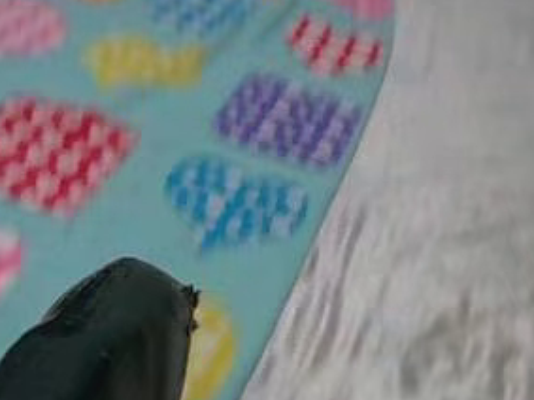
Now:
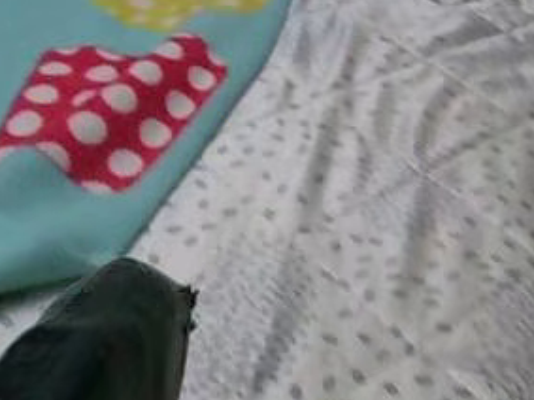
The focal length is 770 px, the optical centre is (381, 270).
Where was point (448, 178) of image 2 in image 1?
out of view
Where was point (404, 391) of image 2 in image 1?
out of view
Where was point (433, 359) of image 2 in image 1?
out of view
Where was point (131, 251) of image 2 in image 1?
out of view
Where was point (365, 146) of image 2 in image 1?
out of view
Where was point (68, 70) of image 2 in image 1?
out of view
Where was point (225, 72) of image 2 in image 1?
out of view
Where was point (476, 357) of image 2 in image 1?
out of view
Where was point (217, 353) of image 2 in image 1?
out of view
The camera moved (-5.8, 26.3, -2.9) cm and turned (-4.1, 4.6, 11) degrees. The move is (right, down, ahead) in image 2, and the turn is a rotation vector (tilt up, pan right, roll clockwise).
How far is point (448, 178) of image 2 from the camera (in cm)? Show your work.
Match in image 1: out of view, so can't triangulate
Depth ≈ 46.1 cm
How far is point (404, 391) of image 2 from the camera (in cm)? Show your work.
Match in image 1: out of view, so can't triangulate
Depth ≈ 34.5 cm
